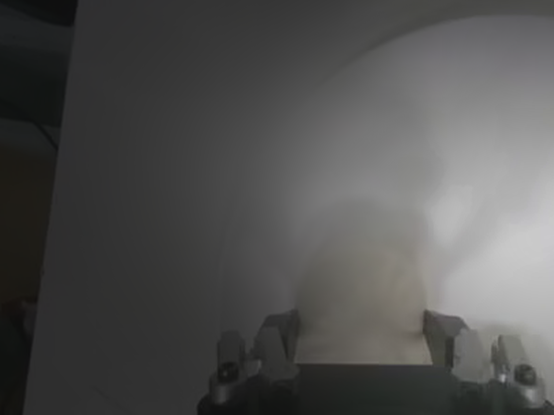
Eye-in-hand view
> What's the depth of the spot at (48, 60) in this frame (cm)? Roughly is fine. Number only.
81
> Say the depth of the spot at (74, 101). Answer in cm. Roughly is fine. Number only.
27
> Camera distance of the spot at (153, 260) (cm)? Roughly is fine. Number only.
27
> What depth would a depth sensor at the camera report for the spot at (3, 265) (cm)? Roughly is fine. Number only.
110
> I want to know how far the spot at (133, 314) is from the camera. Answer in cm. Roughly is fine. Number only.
27
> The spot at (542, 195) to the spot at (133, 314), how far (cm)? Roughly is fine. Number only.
24
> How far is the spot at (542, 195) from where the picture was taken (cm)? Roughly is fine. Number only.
24
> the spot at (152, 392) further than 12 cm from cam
Yes.
